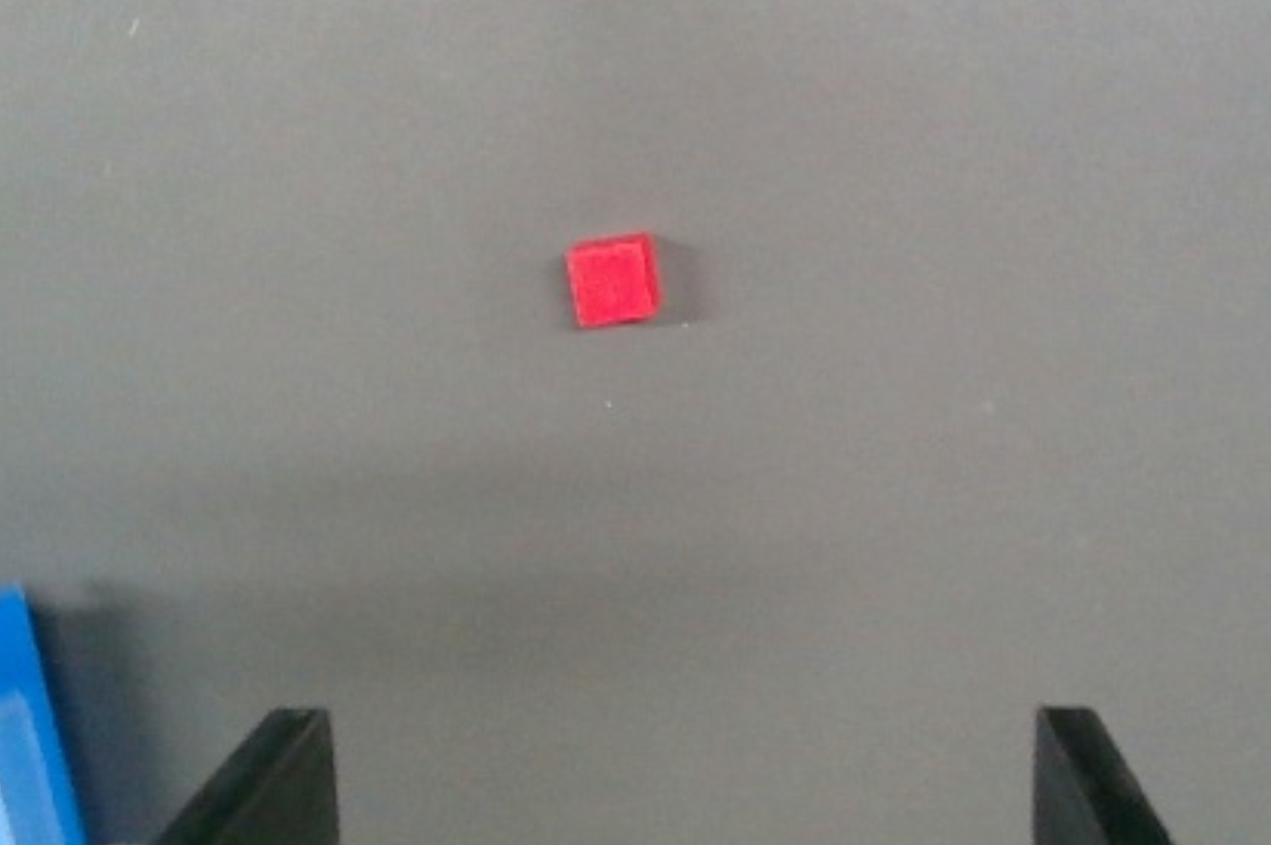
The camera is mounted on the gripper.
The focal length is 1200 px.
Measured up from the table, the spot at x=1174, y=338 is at 0.000 metres.
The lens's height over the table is 0.583 metres.
